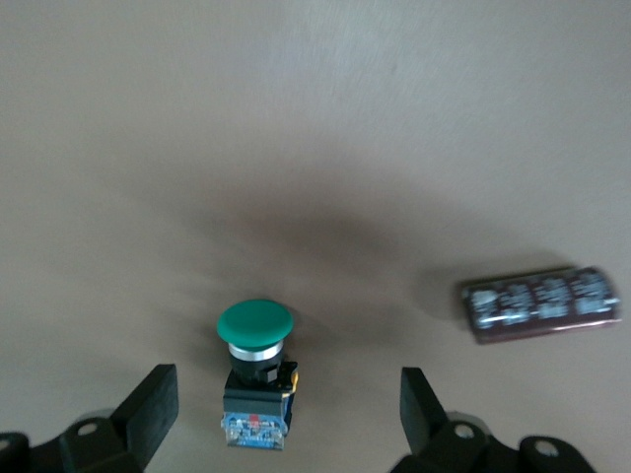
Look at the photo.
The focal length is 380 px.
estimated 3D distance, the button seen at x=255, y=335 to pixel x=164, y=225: 79 millimetres
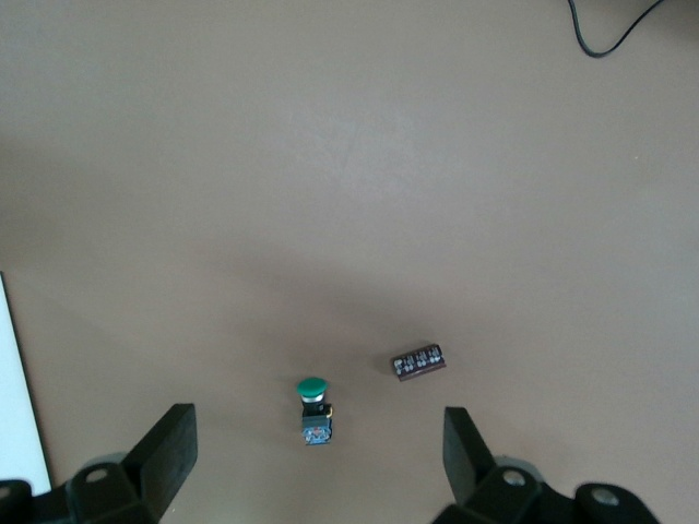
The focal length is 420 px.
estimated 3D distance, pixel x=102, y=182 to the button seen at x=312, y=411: 392 millimetres
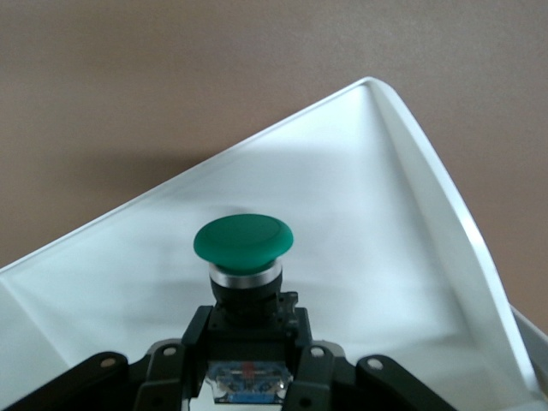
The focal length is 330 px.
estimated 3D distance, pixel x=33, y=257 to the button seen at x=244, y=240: 224 millimetres
